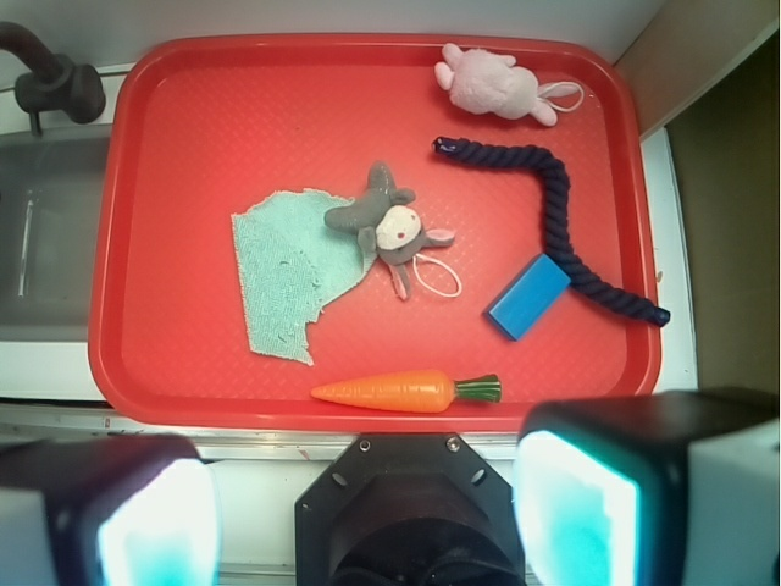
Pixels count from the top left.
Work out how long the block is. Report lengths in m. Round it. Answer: roughly 0.06 meters
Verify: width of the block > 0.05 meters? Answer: no
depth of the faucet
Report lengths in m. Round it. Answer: roughly 0.27 meters
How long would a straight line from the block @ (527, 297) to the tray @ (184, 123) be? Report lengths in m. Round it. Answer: roughly 0.29 meters
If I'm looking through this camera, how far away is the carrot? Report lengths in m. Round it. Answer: roughly 0.27 meters
